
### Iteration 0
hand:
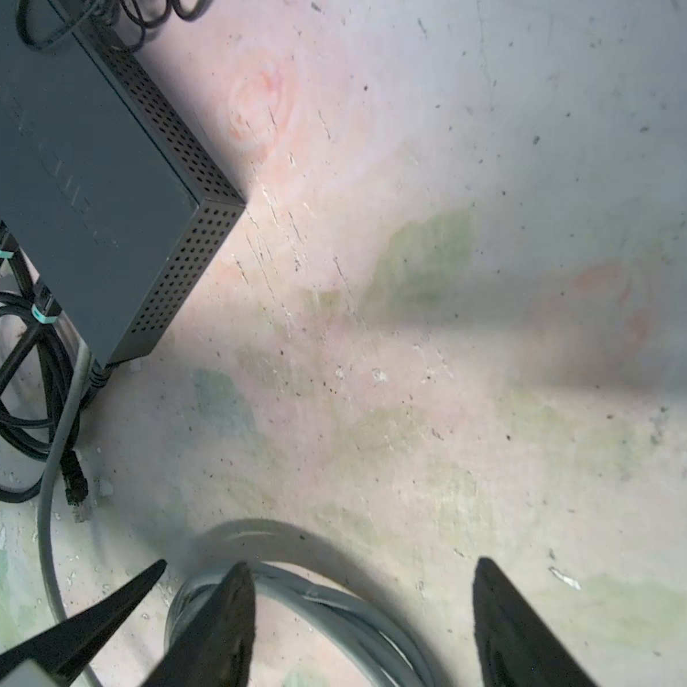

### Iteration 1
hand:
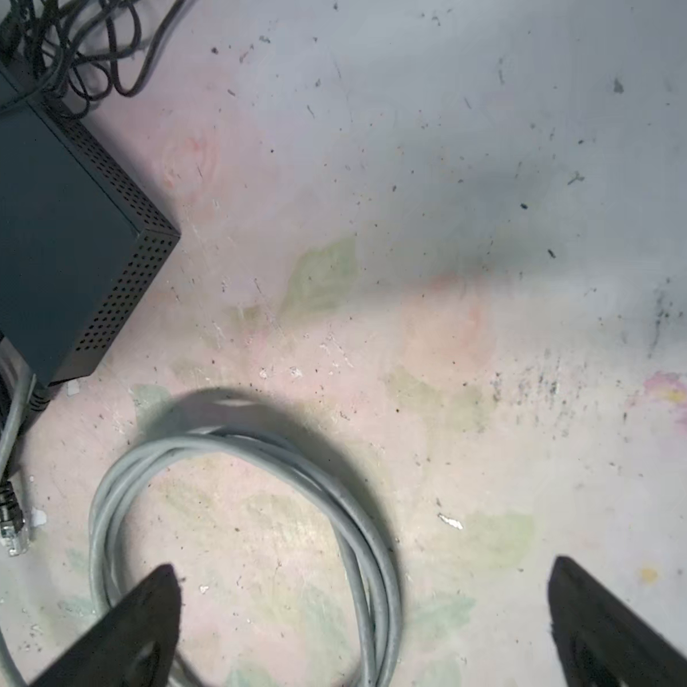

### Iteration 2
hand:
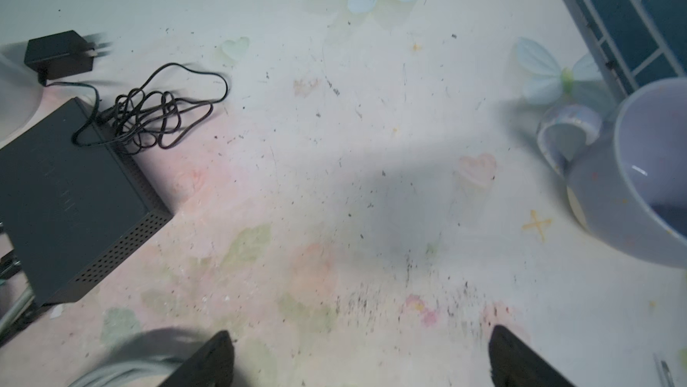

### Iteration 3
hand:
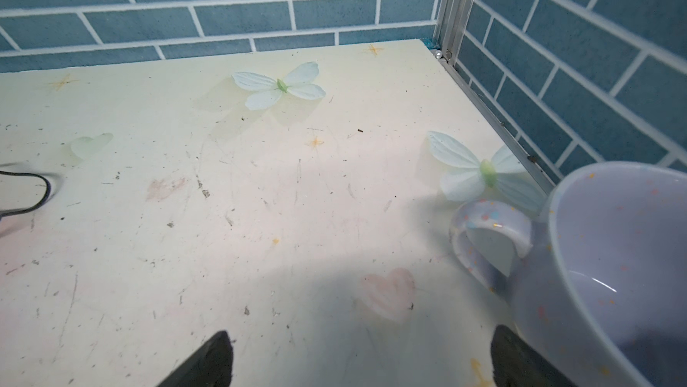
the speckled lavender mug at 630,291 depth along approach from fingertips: 4.8 cm
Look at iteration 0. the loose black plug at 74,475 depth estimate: 24.4 cm
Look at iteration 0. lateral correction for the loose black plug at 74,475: Left
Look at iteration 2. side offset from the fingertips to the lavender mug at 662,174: Right 26.1 cm
